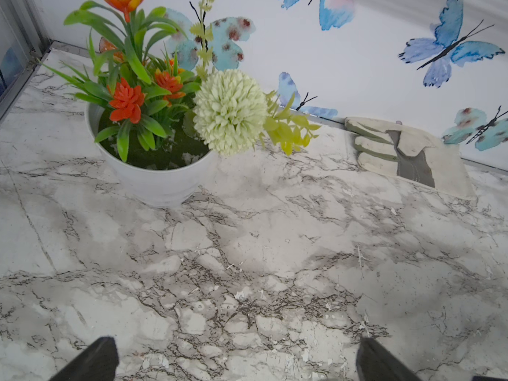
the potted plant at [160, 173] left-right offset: 6.3 cm left.
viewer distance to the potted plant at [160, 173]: 21.5 cm.
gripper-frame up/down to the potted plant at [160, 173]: 1.6 cm up.
